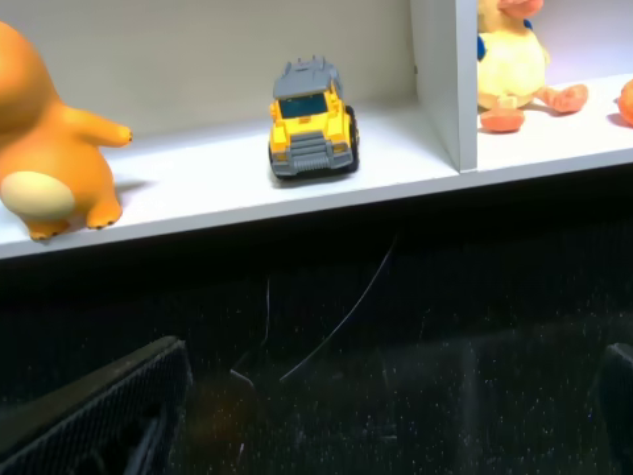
1. I need the distance between the fingertips and the yellow plush duck at (512, 53). Answer in m. Answer in a sentence.
The fingertips are 0.326 meters from the yellow plush duck at (512, 53).
2. I need the distance between the fingertips and the yellow truck. Answer in m. Answer in a sentence.
The fingertips are 0.225 meters from the yellow truck.
3. I need the distance between the fingertips and the round orange toy. Answer in m. Answer in a sentence.
The fingertips are 0.281 meters from the round orange toy.
